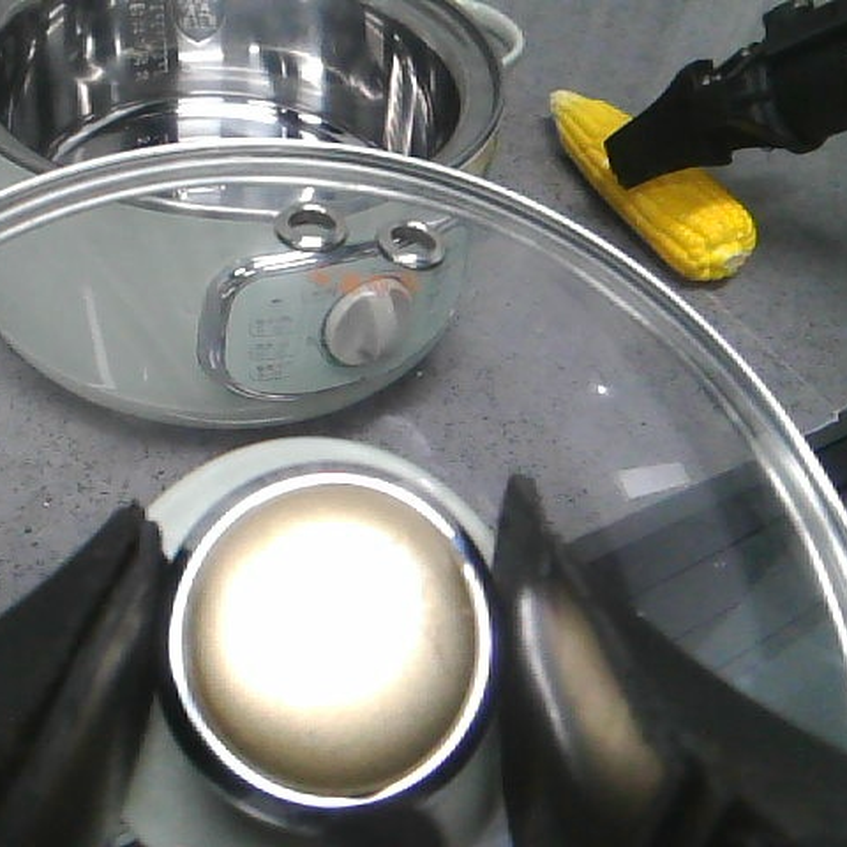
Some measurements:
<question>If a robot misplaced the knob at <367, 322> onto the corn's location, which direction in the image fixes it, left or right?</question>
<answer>left</answer>
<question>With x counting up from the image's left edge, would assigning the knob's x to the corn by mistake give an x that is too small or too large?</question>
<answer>too small</answer>
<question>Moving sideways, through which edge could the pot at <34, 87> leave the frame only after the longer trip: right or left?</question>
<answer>right</answer>
